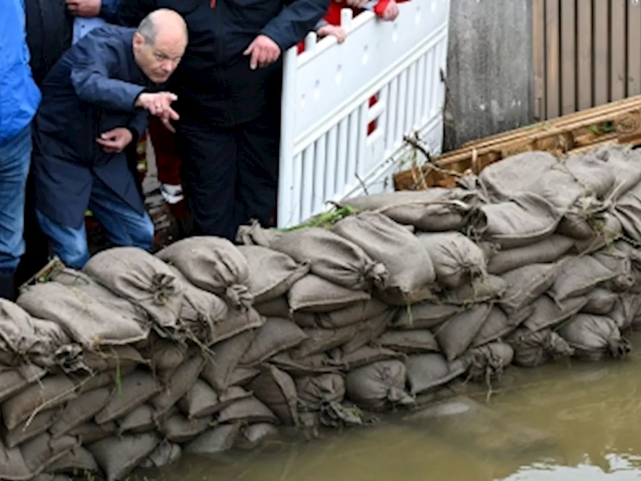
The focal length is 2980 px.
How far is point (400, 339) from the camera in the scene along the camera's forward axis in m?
12.4

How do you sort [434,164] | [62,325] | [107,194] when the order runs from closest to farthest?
[62,325], [107,194], [434,164]

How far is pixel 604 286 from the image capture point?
43.6ft

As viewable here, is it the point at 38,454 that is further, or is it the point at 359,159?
the point at 359,159

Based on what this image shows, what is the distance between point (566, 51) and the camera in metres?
16.0

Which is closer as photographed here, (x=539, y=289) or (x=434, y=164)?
(x=539, y=289)

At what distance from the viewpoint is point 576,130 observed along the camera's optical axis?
50.2 ft

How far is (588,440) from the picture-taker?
12006 millimetres

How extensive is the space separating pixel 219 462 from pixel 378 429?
883 millimetres

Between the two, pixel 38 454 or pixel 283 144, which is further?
pixel 283 144

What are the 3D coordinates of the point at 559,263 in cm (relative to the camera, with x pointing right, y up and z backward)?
(105, -10, -1303)

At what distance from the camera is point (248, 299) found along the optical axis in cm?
1106

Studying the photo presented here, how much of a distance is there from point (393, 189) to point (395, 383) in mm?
2925

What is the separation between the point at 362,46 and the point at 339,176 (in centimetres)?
62

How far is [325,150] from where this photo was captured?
13.4 metres

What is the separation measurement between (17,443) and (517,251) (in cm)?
326

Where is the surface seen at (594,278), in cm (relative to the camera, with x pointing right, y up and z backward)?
(121, -17, -1313)

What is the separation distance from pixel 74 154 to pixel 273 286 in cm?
108

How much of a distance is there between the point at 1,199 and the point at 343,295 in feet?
4.52

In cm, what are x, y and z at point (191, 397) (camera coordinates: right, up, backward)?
(-49, -59, -1129)

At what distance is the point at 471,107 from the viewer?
53.1ft

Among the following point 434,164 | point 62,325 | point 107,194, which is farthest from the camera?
point 434,164

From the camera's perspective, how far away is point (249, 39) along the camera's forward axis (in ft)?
41.3
